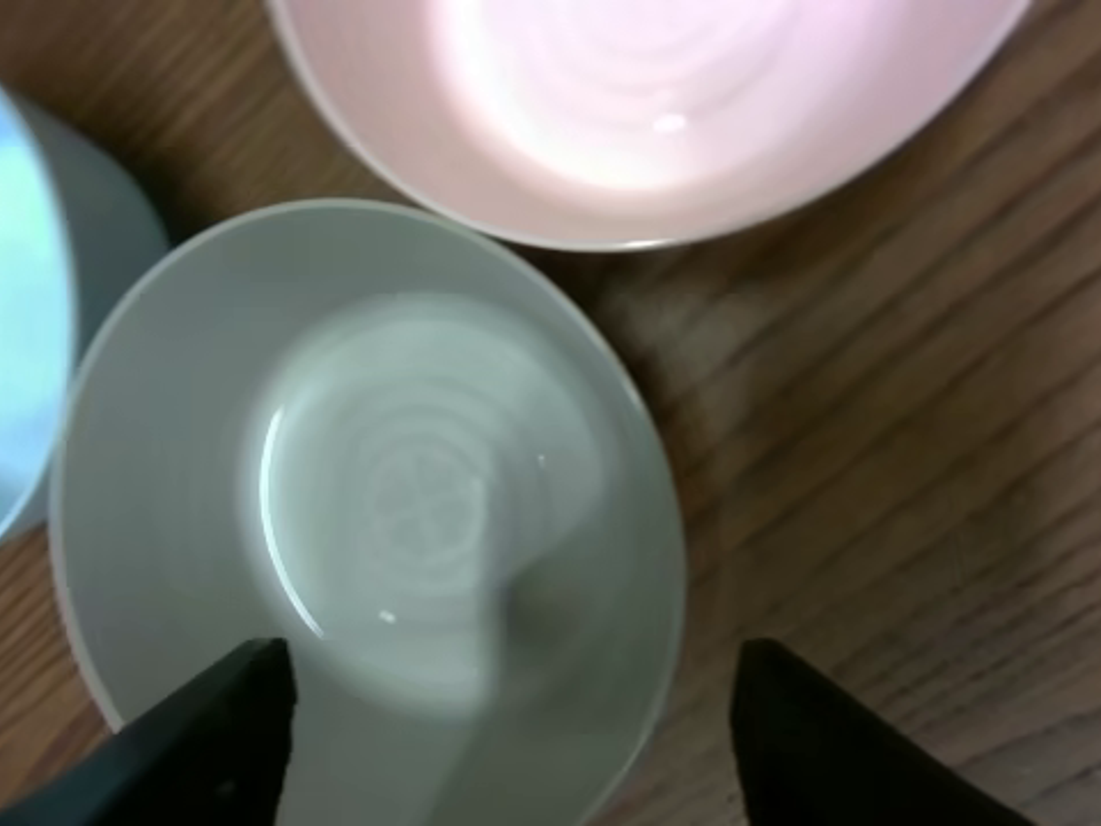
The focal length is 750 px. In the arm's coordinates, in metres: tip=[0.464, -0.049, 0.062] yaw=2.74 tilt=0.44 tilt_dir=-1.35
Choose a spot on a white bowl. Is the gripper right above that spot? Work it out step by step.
White bowl: at (361, 471)
Spot straight below the gripper: (588, 548)
Offset right in the picture ≈ -0.054 m
Offset up in the picture ≈ 0.014 m
Picture right, in the arm's axes = (cos(yaw), sin(yaw)) = (cos(2.74), sin(2.74)) = (-0.920, 0.391)
Picture up, in the arm's axes = (-sin(yaw), cos(yaw)) = (-0.391, -0.920)
Move = offset right × picture right + offset up × picture up = -0.054 × (-0.920, 0.391) + 0.014 × (-0.391, -0.920) = (0.044, -0.034) m
New position = tip + move = (0.464, -0.049) + (0.044, -0.034) = (0.508, -0.083) m
Distance to move = √(0.044² + (-0.034)²) = 0.056 m
Lined up (within 0.02 m)? 0.056 ≥ 0.02, so no
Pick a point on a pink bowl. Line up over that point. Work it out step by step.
Pink bowl: at (590, 125)
Spot straight below the gripper: (588, 548)
Offset right in the picture ≈ 0.001 m
Offset up in the picture ≈ 0.088 m
Picture right, in the arm's axes = (cos(yaw), sin(yaw)) = (cos(2.74), sin(2.74)) = (-0.920, 0.391)
Picture up, in the arm's axes = (-sin(yaw), cos(yaw)) = (-0.391, -0.920)
Move = offset right × picture right + offset up × picture up = 0.001 × (-0.920, 0.391) + 0.088 × (-0.391, -0.920) = (-0.035, -0.081) m
New position = tip + move = (0.464, -0.049) + (-0.035, -0.081) = (0.429, -0.130) m
Distance to move = √((-0.035)² + (-0.081)²) = 0.088 m
Lined up already (within 0.02 m)? 0.088 ≥ 0.02, so no
